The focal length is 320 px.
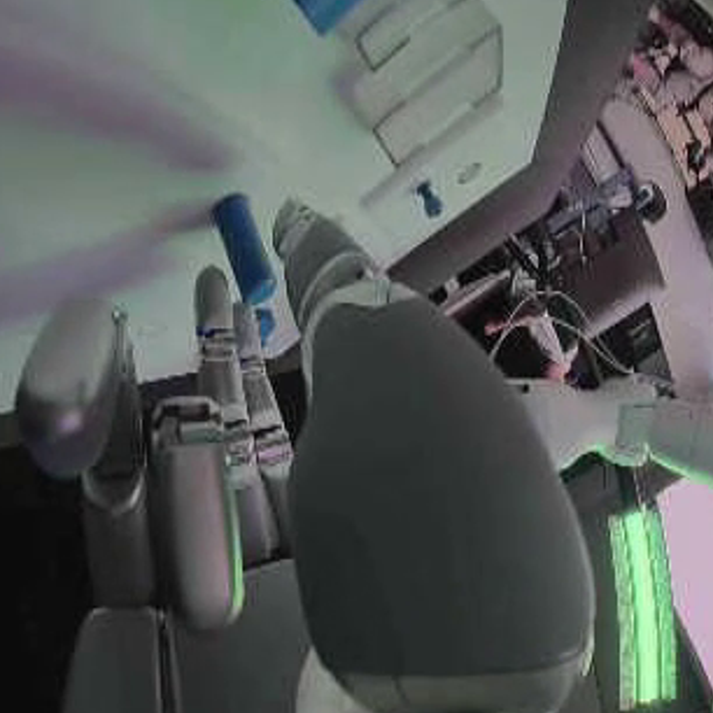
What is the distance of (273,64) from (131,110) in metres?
0.048

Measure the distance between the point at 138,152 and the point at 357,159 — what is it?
113mm

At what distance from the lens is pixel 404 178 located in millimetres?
196

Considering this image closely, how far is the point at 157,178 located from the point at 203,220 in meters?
0.034

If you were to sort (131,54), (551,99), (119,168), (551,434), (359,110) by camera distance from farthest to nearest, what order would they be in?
(551,434) > (551,99) > (359,110) > (119,168) > (131,54)

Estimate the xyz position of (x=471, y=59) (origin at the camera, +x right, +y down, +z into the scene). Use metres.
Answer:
(0.052, -0.103, 0.110)

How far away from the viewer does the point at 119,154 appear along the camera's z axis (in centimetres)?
7.6

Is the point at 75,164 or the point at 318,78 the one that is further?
the point at 318,78

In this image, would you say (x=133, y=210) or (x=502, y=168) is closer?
(x=133, y=210)

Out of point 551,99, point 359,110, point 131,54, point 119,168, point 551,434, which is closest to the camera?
point 131,54

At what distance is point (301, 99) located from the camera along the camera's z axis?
0.107 metres

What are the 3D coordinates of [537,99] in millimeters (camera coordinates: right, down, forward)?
(142, -158, 191)

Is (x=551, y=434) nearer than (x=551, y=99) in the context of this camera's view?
No

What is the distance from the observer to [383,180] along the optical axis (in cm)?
19.6

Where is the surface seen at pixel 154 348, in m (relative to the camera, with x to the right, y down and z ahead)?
(-0.155, -0.006, 0.211)

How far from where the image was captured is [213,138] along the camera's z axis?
0.316 feet

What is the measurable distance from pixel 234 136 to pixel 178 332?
14.9 cm

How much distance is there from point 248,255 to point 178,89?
2.20 inches

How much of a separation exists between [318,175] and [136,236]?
9.2cm

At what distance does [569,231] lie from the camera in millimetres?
1234

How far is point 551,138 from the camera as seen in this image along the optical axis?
0.908 ft

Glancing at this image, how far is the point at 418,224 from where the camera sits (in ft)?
0.951

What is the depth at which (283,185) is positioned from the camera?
143mm
